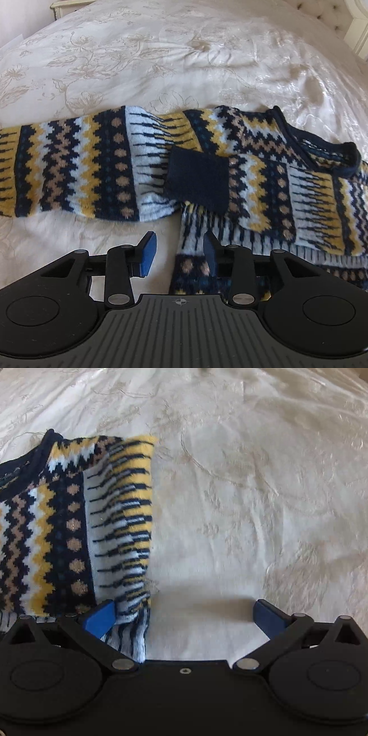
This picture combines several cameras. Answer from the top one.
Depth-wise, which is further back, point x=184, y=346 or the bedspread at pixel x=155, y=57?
I think the bedspread at pixel x=155, y=57.
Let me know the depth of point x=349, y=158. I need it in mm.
Its depth is about 281 millimeters.
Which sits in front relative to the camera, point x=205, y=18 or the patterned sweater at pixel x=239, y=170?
Should be the patterned sweater at pixel x=239, y=170.
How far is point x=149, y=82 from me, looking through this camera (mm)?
Around 284 millimeters.
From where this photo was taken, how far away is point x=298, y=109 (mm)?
Depth: 319 millimeters.
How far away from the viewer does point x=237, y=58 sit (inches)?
That's 15.1 inches.
